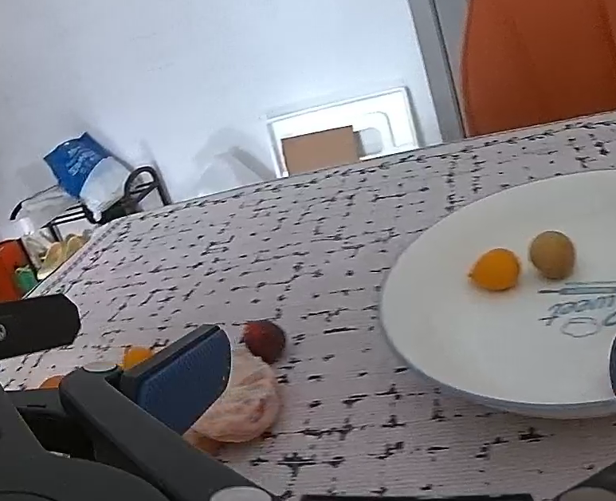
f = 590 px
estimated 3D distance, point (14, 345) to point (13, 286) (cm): 248
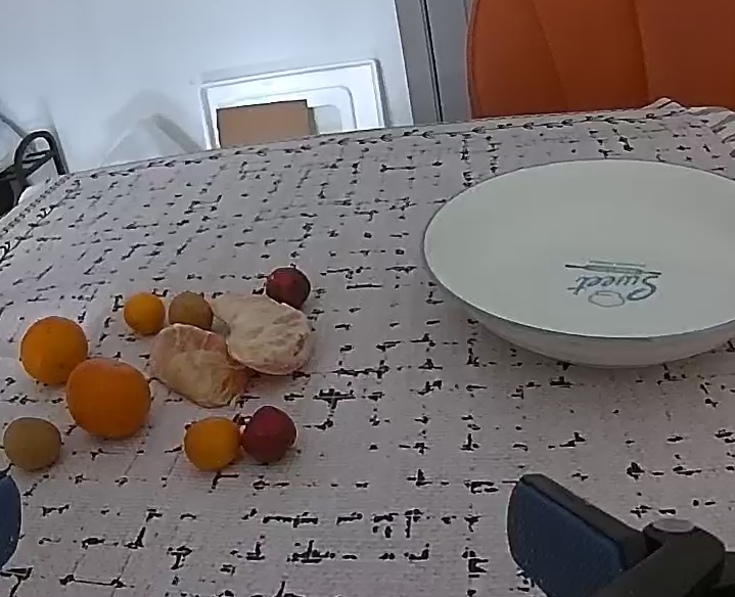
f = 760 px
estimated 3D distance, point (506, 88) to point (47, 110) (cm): 161
